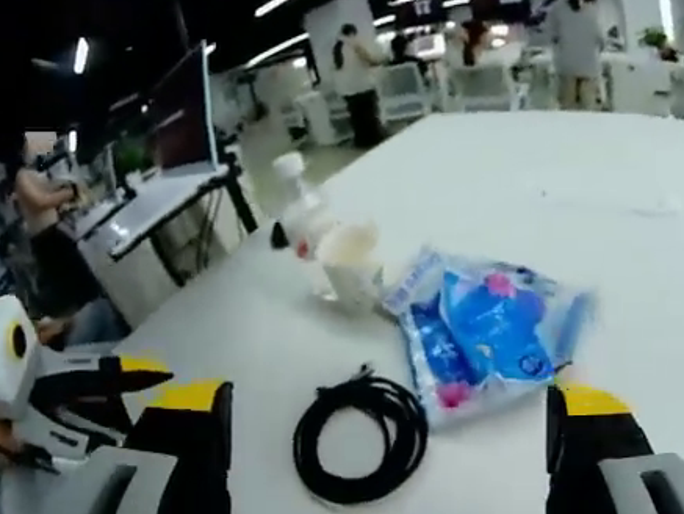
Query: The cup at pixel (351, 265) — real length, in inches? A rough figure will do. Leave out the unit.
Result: 4
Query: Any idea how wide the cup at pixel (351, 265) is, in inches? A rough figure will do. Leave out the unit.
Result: 2
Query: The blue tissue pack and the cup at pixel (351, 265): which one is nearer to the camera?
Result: blue tissue pack
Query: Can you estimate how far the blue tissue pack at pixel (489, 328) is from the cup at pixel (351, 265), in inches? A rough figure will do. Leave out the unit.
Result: 6
